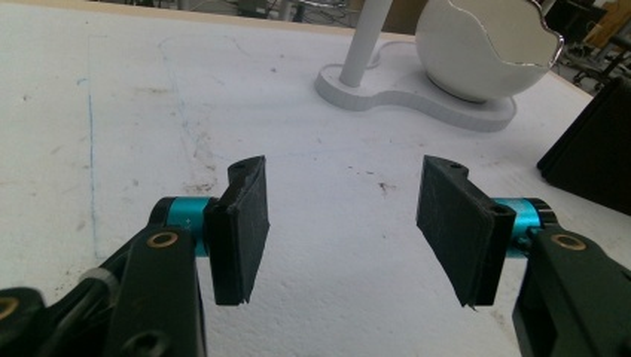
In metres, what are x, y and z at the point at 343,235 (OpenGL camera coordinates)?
(0.016, -0.033, -0.187)

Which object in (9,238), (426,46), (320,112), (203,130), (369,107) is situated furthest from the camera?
(426,46)

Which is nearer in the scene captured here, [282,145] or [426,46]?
[282,145]

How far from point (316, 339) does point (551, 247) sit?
107 mm

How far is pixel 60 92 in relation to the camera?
20.8 cm

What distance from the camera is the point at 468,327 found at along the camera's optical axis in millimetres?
167

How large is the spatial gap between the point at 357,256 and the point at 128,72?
215 millimetres

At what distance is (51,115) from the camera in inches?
7.59

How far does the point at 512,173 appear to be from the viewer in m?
0.29

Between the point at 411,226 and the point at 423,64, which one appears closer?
the point at 411,226

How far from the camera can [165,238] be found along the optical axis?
0.07m

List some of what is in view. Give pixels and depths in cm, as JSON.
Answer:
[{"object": "case", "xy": [587, 159], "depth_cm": 27.3}]

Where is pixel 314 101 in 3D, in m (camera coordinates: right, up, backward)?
(-0.001, 0.067, -0.281)

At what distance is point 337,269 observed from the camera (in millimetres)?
170

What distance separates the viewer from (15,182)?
15.7 centimetres

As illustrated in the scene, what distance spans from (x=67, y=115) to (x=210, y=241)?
0.18 m

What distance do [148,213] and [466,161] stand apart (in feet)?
0.81

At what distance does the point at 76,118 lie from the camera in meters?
0.20
